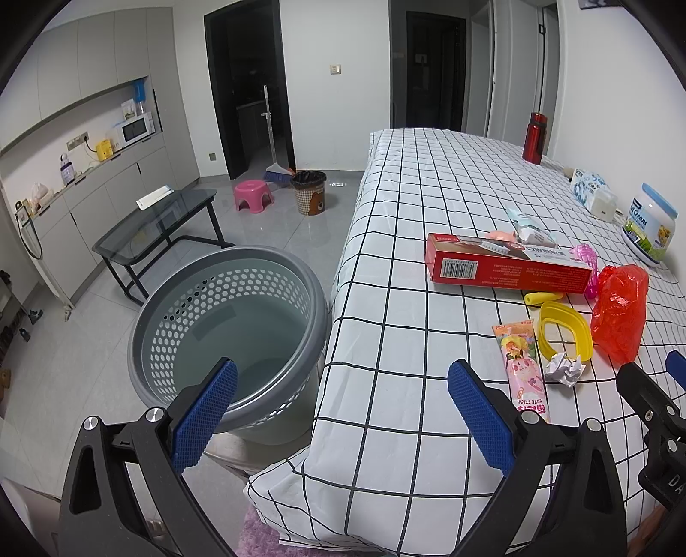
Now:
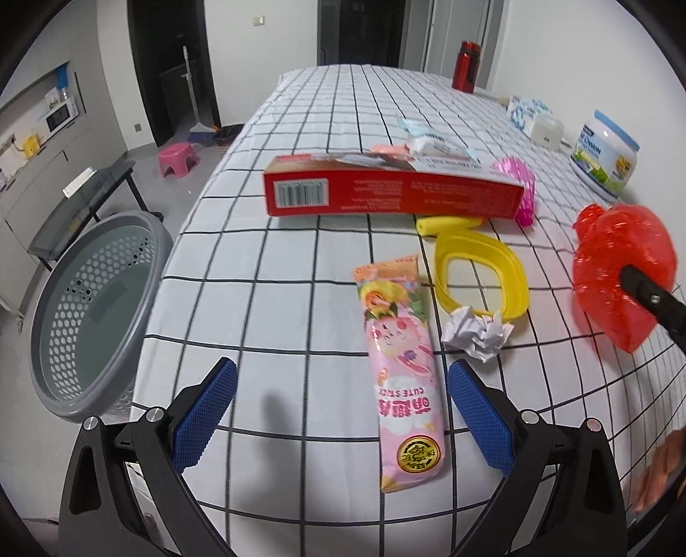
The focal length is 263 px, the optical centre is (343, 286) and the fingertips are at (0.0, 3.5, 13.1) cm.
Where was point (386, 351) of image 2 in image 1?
[521, 377]
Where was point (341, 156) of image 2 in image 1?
[479, 242]
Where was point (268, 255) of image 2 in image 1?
[431, 311]
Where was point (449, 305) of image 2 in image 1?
[549, 352]
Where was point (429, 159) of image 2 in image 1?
[532, 247]
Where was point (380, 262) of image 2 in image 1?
[511, 323]
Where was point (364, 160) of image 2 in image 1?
[496, 248]
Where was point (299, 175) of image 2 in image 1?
[460, 256]
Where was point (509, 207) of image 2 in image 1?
[581, 285]
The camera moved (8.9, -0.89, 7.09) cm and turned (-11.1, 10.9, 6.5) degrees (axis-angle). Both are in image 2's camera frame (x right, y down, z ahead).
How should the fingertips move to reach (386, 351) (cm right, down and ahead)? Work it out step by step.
In image 1: (521, 377)
Lens distortion: too large to triangulate
Depth by eye ≈ 12.3 cm
Right of the camera = (x - centre x) · depth / focal length = (386 - 343) · 12.3 / 263 = 2.0 cm
Down from the camera = (y - centre y) · depth / focal length = (351 - 286) · 12.3 / 263 = 3.0 cm
From the fingertips = (right, down, depth) - fingertips = (2.0, 3.0, 12.3) - (0.0, 3.5, 13.1) = (2.0, -0.5, -0.8) cm
Between the fingers? maybe
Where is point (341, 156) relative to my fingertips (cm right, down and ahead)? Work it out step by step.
In image 1: (479, 242)
Lens distortion: too large to triangulate
Depth by eye ≈ 18.4 cm
Right of the camera ≈ -0.2 cm
Down from the camera ≈ -10.0 cm
From the fingertips = (right, down, depth) - fingertips = (-0.2, -10.0, 18.4) - (0.0, 3.5, 13.1) = (-0.2, -13.5, 5.3) cm
Between the fingers? no
